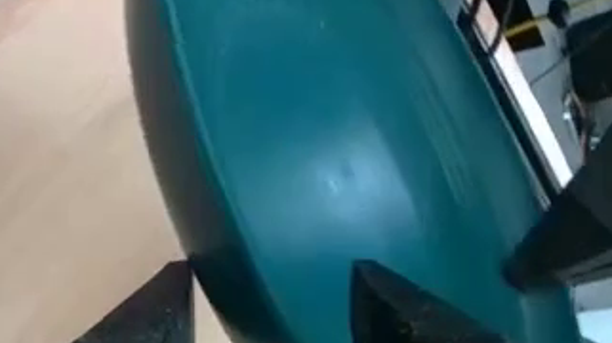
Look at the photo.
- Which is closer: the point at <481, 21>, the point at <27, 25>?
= point at <27, 25>
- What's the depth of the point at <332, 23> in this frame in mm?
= 182
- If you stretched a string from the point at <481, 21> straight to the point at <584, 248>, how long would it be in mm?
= 430
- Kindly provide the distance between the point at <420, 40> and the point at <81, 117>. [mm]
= 139
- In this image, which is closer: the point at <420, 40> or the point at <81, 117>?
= point at <420, 40>
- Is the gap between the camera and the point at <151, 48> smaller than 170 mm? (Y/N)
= Y
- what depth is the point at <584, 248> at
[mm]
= 211
